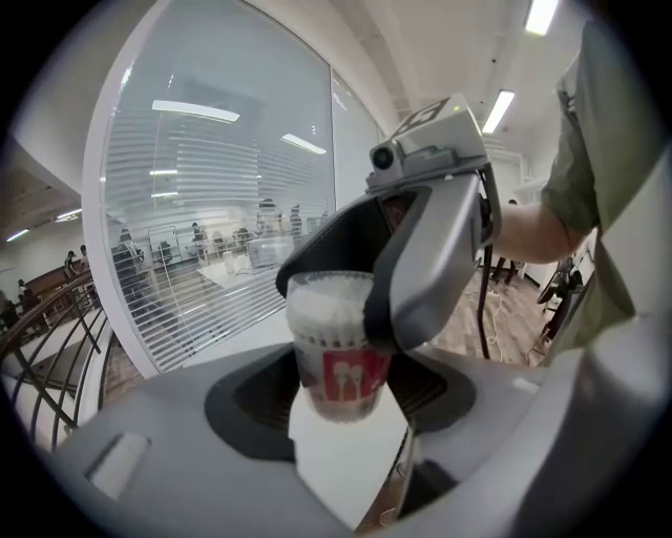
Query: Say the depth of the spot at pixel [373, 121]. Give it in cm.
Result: 138.8 centimeters.
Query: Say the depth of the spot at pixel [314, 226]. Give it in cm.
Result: 85.5 centimeters.
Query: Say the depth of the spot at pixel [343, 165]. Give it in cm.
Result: 100.8 centimeters.
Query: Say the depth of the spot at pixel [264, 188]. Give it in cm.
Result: 57.1 centimeters.
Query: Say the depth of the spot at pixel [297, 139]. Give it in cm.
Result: 64.4 centimeters.
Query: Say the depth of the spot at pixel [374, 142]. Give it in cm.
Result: 145.0 centimeters.
